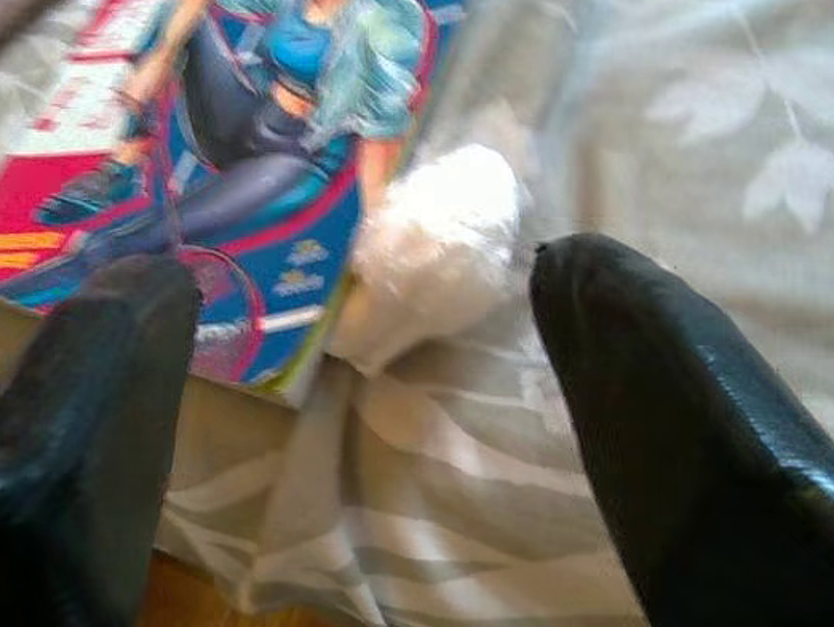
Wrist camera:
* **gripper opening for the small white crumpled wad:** 0.05 m
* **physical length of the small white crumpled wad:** 0.07 m
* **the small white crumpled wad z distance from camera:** 0.17 m
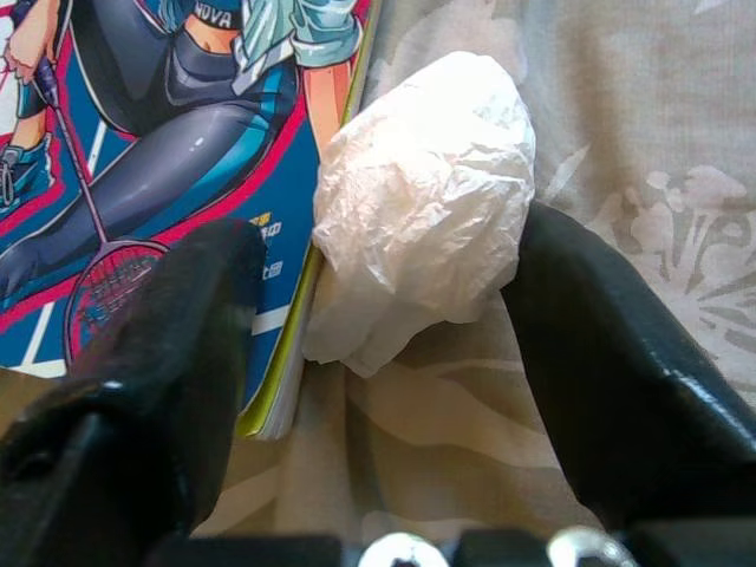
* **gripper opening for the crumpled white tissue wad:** 0.04 m
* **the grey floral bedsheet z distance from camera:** 0.11 m
